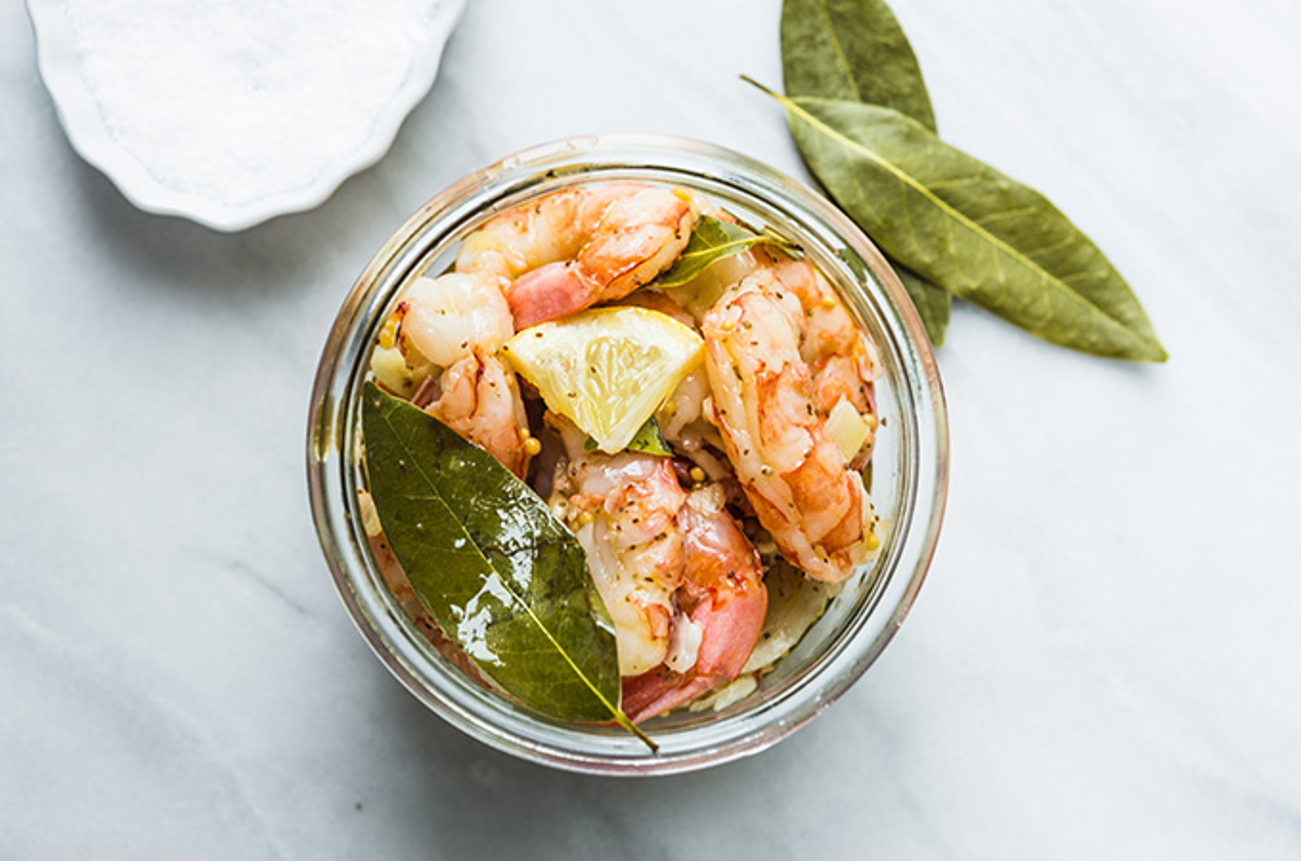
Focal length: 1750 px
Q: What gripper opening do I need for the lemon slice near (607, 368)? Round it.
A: I'd say 3 cm.
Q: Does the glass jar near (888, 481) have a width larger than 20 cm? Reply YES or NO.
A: NO
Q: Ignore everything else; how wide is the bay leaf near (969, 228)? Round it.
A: roughly 3 cm
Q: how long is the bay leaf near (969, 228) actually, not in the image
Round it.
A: 10 cm.
